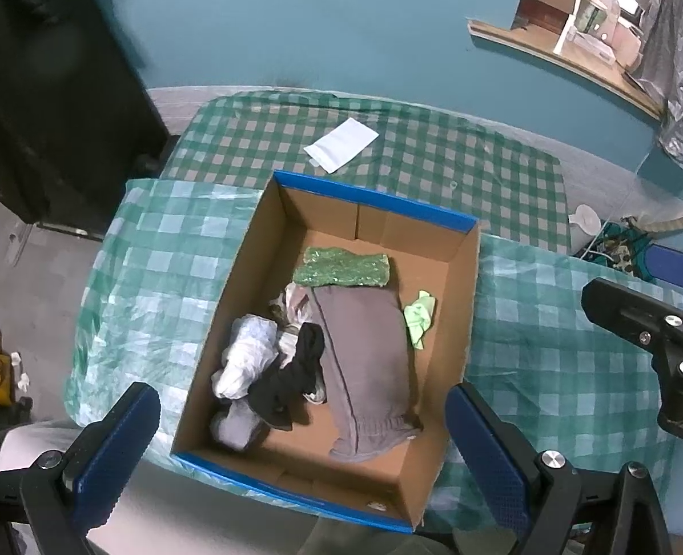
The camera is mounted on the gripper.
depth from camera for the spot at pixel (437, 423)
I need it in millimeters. Approximately 298 mm
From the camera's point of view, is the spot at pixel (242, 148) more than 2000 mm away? No
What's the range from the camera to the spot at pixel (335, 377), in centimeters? Approximately 33.7 cm
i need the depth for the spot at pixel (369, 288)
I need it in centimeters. Approximately 39.1 cm
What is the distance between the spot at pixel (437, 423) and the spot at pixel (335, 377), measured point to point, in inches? Approximately 4.3 in
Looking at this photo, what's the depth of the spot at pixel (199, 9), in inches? Approximately 26.4 in
